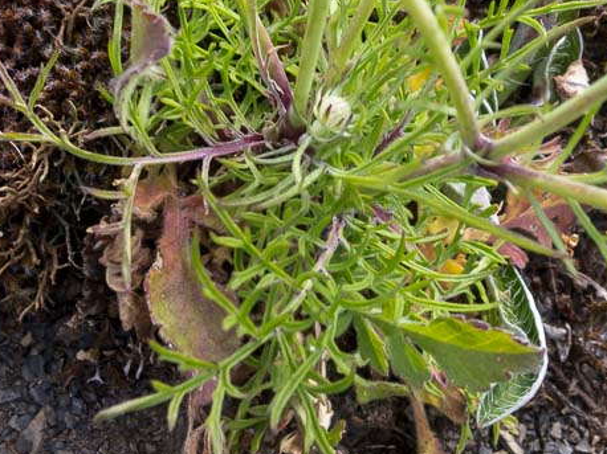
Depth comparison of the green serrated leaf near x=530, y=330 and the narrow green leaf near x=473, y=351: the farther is the green serrated leaf.
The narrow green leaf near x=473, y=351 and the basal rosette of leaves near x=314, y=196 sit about 0.05 m from each other.
